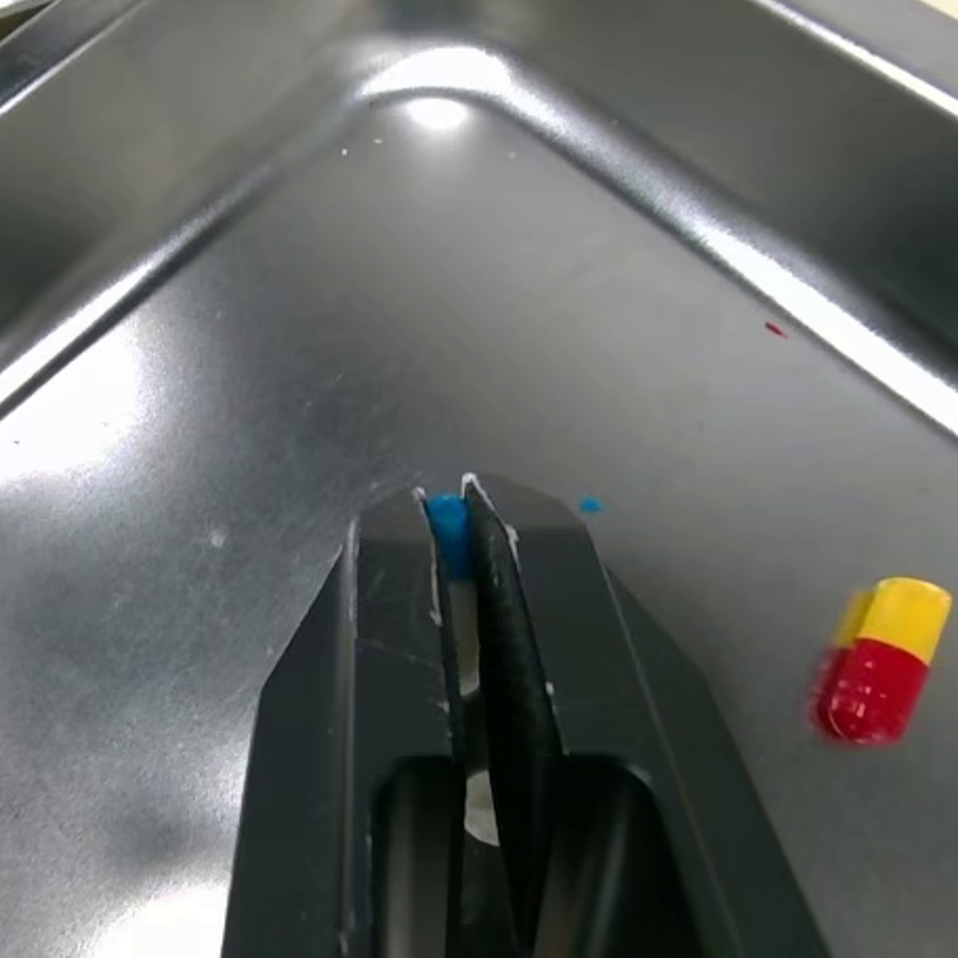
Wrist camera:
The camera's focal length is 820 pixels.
How long is the red-yellow capsule at [875, 675], as best you can tell? Report lengths in metres. A rough figure will do. Digits only. 0.02
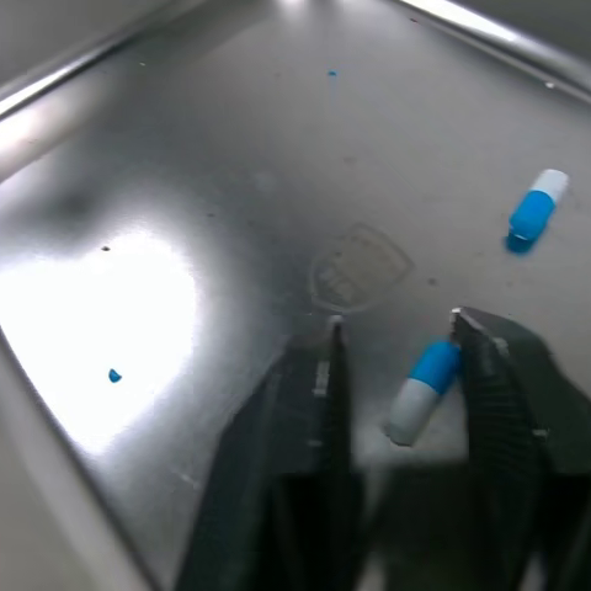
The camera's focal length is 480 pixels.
How long is the blue-white capsule at [434, 372], as best you can tell? Report lengths in metres. A rough figure will do. Digits only. 0.02
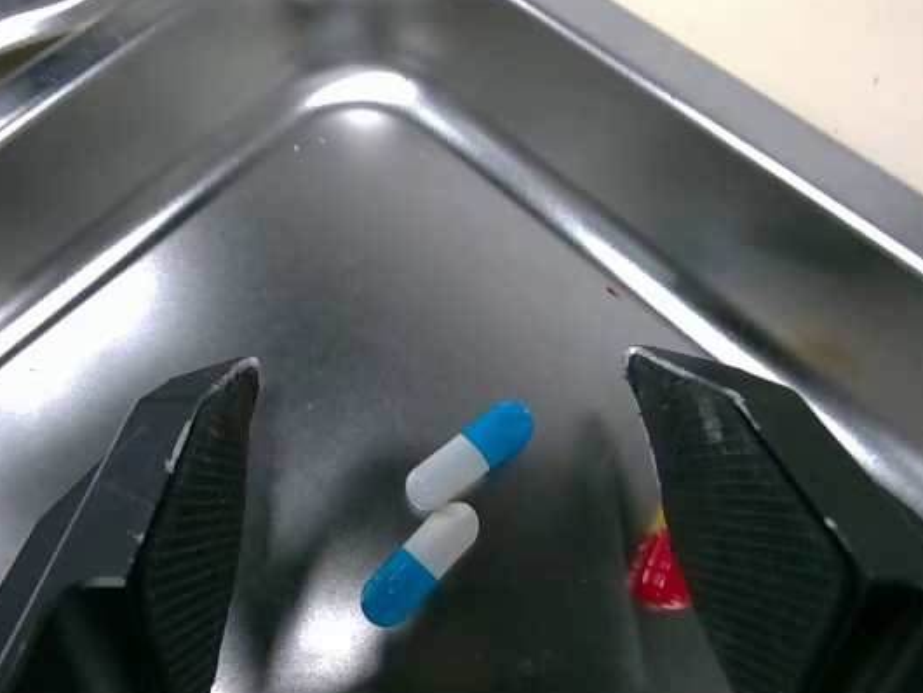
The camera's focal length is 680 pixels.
How long is the blue-and-white capsule at [410, 573], as best you can tell? Report lengths in metres. A rough figure will do. Digits only. 0.02
